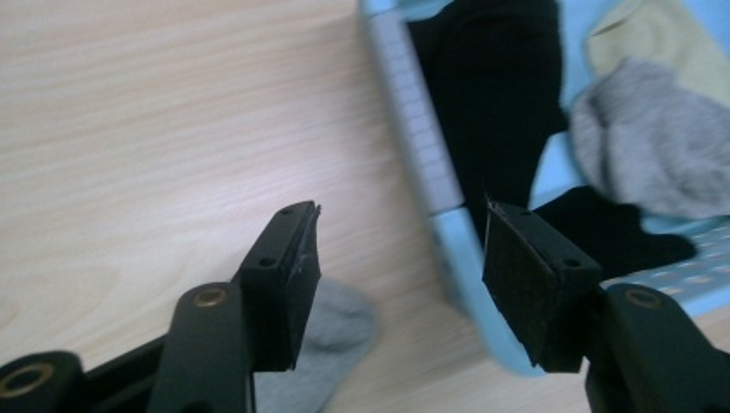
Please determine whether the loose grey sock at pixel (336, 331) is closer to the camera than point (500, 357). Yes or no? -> no
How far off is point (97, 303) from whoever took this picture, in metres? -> 0.194 m
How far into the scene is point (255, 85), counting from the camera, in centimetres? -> 21.5 cm
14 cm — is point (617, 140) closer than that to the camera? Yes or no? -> no
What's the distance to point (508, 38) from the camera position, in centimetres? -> 21.4 cm
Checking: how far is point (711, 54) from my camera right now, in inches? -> 9.3 in
